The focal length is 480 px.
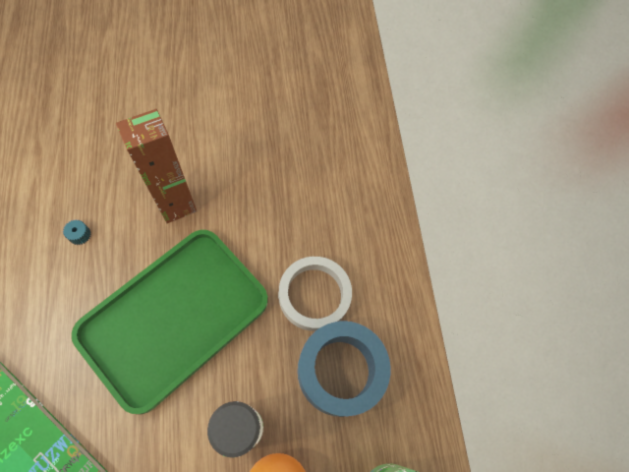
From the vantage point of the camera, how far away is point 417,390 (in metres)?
0.641

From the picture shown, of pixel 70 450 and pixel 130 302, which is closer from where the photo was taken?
pixel 70 450

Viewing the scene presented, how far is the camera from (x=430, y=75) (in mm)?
1765

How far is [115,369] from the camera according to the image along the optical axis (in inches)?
24.41

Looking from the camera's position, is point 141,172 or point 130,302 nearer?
point 141,172

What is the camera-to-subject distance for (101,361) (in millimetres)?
622

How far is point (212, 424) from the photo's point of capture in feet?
1.589

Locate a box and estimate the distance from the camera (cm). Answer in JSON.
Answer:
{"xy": [157, 163], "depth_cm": 55.9}

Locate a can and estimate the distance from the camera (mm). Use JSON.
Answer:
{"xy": [234, 429], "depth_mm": 484}

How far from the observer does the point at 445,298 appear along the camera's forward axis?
1.458m

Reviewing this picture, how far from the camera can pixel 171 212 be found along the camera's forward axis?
67.7 centimetres

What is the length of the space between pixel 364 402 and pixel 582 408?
1.091 m

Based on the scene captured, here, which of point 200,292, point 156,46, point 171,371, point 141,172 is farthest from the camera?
point 156,46

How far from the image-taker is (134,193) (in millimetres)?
714

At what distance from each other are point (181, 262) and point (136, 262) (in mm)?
63

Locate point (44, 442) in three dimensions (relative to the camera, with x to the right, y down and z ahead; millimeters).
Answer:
(-317, 242, 567)

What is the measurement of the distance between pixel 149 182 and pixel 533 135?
1509mm

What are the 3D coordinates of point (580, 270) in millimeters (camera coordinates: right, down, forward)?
(841, 110, 1525)

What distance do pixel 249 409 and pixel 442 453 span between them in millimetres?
280
